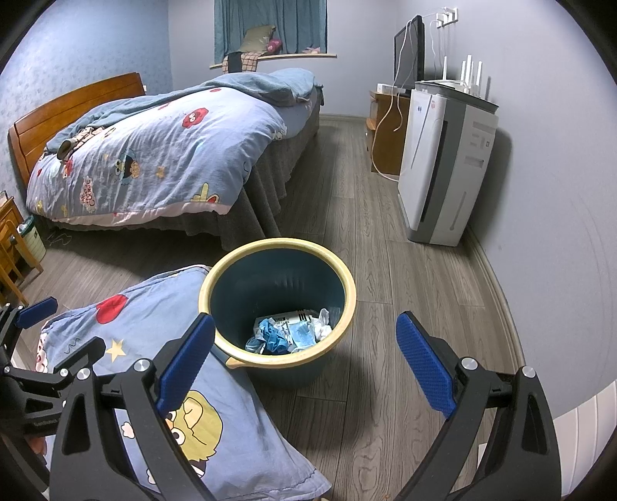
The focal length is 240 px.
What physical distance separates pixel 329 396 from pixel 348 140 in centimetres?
195.1

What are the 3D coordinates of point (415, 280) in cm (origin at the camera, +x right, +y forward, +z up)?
(36.7, 72.7, -9.3)

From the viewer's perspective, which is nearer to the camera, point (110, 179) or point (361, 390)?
point (361, 390)

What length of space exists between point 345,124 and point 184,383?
9.258ft

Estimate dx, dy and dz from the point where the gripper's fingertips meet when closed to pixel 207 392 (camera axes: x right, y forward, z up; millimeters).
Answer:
(-138, 140, -160)

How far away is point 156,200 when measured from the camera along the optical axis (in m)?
0.543

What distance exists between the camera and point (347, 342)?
1.896 feet

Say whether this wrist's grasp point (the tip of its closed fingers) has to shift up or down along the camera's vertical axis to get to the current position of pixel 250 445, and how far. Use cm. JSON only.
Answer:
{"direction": "down", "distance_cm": 20.8}

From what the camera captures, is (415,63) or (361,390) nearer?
(361,390)

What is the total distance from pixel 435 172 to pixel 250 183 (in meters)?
0.584

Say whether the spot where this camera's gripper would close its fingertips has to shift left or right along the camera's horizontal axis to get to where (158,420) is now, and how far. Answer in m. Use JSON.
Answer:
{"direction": "left", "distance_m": 0.041}

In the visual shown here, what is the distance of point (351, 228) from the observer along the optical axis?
0.936m

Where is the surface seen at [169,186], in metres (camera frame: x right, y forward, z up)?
(-0.349, 0.519, 0.169)

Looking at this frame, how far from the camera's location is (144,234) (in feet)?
3.041

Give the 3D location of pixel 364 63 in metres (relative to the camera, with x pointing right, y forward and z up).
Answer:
(0.688, 2.056, 2.207)

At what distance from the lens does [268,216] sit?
0.645m

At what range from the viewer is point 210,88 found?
0.600m

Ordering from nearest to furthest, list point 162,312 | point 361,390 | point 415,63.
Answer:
point 162,312 < point 361,390 < point 415,63

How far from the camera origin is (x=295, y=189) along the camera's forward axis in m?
1.185

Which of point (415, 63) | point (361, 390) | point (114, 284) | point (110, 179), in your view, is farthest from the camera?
point (415, 63)

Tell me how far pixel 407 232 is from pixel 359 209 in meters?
0.253

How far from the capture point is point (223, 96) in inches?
21.06

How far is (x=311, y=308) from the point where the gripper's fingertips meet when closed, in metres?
0.435

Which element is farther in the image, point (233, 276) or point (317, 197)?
point (317, 197)

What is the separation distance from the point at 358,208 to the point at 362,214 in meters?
0.055

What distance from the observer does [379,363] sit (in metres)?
0.527

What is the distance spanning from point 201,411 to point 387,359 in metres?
0.454
